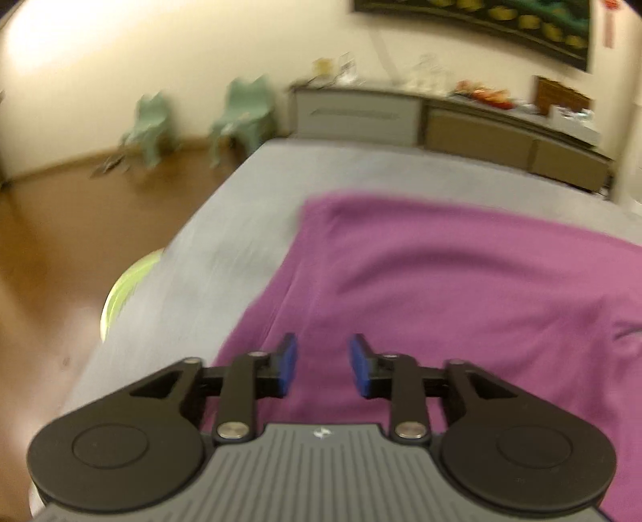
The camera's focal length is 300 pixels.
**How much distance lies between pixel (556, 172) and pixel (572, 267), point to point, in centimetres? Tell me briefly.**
They're about 135 cm apart.

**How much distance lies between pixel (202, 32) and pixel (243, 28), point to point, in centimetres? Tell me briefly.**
They're about 29 cm apart.

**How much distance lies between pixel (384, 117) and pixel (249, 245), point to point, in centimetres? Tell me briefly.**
They're about 122 cm apart.

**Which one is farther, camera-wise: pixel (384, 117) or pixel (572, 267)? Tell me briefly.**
The farther one is pixel (384, 117).

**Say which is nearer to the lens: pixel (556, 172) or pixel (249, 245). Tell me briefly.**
That would be pixel (249, 245).

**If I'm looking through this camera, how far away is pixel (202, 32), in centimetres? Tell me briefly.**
Roughly 133 cm from the viewpoint.

